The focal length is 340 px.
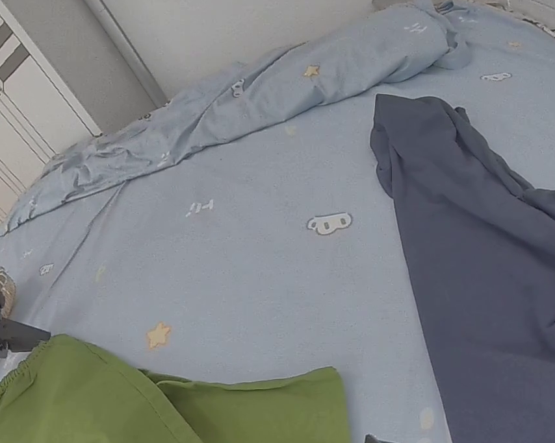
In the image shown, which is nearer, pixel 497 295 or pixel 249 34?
pixel 497 295

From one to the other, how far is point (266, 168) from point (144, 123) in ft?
2.311

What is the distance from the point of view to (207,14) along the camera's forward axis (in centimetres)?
147.3

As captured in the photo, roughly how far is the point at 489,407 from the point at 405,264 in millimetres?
153

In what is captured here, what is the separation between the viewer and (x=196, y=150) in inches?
28.47

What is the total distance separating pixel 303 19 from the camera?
1456 millimetres

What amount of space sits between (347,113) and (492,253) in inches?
15.38

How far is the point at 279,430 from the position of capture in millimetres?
225

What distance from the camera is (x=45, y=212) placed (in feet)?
3.068

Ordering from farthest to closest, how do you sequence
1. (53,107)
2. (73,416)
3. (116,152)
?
(53,107) → (116,152) → (73,416)

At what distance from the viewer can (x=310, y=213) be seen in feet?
1.391

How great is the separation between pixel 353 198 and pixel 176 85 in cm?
159.6

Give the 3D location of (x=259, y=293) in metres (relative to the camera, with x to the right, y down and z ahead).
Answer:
(-0.018, 0.075, 0.351)

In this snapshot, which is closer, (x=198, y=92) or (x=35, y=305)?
(x=35, y=305)

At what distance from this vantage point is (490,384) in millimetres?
194

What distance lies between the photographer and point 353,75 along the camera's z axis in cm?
63.2

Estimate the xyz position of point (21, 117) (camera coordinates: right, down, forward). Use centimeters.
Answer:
(-115.9, -54.7, 128.8)

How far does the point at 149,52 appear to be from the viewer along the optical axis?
1.600m

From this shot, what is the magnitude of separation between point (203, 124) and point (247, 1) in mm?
1052

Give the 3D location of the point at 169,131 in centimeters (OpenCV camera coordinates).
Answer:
(-24.9, -22.1, 77.4)

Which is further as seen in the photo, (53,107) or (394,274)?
(53,107)

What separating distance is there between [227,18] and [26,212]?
4.015 feet

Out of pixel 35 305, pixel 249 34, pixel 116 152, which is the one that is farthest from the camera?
pixel 249 34
